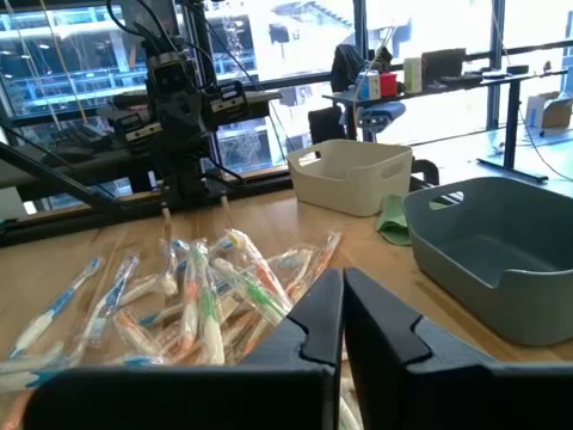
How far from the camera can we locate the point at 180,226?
665 mm

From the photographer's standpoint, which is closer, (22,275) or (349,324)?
(349,324)

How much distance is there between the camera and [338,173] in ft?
2.485

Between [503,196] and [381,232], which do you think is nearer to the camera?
[503,196]

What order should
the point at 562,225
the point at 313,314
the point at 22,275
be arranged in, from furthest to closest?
1. the point at 22,275
2. the point at 562,225
3. the point at 313,314

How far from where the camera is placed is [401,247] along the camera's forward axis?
48.8 centimetres

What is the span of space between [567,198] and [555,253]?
0.060 m

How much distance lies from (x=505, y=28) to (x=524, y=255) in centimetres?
448.6

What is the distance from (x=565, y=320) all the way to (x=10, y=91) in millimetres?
4084

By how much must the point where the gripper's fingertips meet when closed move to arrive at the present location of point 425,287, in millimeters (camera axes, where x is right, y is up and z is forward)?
(130, -58, 293)

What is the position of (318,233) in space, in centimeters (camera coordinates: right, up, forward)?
(4.7, -2.7, 56.5)

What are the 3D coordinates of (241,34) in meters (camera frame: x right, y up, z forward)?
(-0.397, 1.618, 3.479)

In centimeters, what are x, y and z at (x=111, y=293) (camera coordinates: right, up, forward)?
(-20.1, -9.0, 45.5)

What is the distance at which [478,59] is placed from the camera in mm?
3916

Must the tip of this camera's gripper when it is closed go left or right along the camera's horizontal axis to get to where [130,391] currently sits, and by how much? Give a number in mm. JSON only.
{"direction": "left", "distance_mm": 31}

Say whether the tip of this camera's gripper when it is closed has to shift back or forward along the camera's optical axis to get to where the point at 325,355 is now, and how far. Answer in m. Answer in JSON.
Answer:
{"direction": "back", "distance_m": 0.049}

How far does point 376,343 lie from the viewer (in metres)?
0.069

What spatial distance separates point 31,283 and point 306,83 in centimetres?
338.4

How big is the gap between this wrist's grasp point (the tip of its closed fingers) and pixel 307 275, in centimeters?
34.1

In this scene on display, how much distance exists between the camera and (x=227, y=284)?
1.355ft

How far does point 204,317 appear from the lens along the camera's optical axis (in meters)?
0.371

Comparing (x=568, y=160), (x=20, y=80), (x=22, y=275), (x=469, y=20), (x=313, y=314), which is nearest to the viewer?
(x=313, y=314)

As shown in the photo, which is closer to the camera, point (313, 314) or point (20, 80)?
point (313, 314)

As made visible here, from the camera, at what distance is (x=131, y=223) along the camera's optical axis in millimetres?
705

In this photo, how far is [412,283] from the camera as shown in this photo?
412 mm

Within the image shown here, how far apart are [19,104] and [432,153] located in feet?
12.294

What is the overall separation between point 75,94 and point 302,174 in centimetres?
339.9
